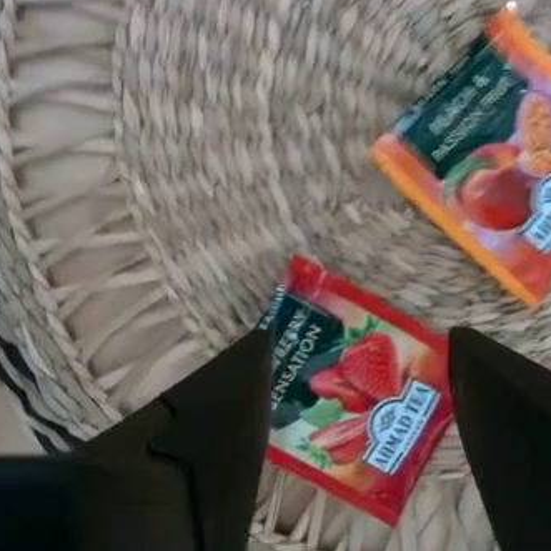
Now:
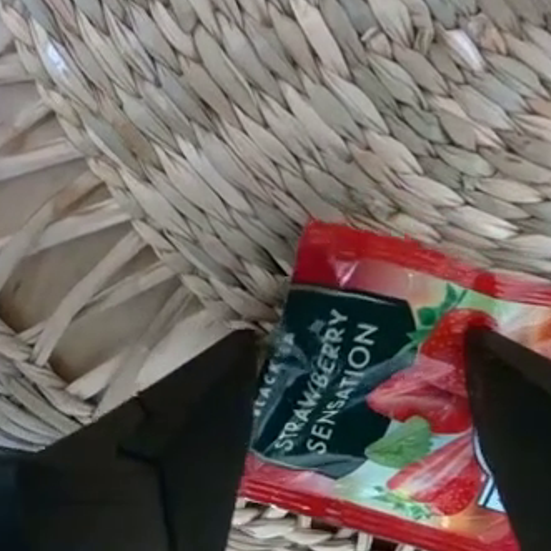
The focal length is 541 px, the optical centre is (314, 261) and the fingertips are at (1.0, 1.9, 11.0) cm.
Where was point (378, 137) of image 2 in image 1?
[305, 251]
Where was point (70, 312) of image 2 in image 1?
[110, 330]
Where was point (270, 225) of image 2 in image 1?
[239, 294]
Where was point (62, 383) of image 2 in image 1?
[92, 378]
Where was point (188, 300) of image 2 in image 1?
[183, 334]
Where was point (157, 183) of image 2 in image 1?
[180, 262]
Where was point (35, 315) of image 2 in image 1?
[88, 330]
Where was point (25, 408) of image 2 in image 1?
[67, 391]
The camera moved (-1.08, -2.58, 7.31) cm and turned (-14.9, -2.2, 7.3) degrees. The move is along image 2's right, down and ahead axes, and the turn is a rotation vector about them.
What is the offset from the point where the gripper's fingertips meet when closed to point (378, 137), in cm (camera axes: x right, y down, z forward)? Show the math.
In image 1: (305, 251)
Lens distortion: small
Without the rotation = (305, 251) rotated by (14.9, 2.2, -7.3) degrees = (315, 107)
Shift in x = 315 - 378 = -63 px
Pixels from centre = 315 - 314 = 1 px
Depth = (focal length × move right - pixels from centre × move ahead) / shift = (541 × (-1.08) - 1 × 7.31) / (-63) = (-584.28 - 7.31) / (-63) = -591.59 / (-63) = 9.4 cm
Right of the camera = (x - centre x) × depth / focal length = (378 - 314) × 9.4 / 541 = 1.1 cm
Down from the camera = (y - centre y) × depth / focal length = (137 - 261) × 9.4 / 541 = -2.2 cm
From the fingertips = (right, down, depth) - fingertips = (1.1, -2.2, 9.4) - (1.0, 1.9, 11.0) = (0.1, -4.1, -1.6) cm
Is that point where the fingertips would close? no
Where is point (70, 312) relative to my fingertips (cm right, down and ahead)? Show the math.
In image 1: (110, 330)
Lens distortion: small
Without the rotation = (110, 330) rotated by (14.9, 2.2, -7.3) degrees = (136, 213)
Shift in y = 213 - 312 = -99 px
Pixels from centre = 213 - 261 = -48 px
Depth = (focal length × move down - pixels from centre × move ahead) / shift = (541 × (-2.58) - (-48) × 7.31) / (-99) = (-1395.78 - (-350.88)) / (-99) = -1044.9 / (-99) = 10.6 cm
Right of the camera = (x - centre x) × depth / focal length = (70 - 314) × 10.6 / 541 = -4.8 cm
Down from the camera = (y - centre y) × depth / focal length = (312 - 261) × 10.6 / 541 = 1.0 cm
From the fingertips = (right, down, depth) - fingertips = (-4.8, 1.0, 10.6) - (1.0, 1.9, 11.0) = (-5.8, -0.9, -0.4) cm
Is that point where the fingertips would close? no
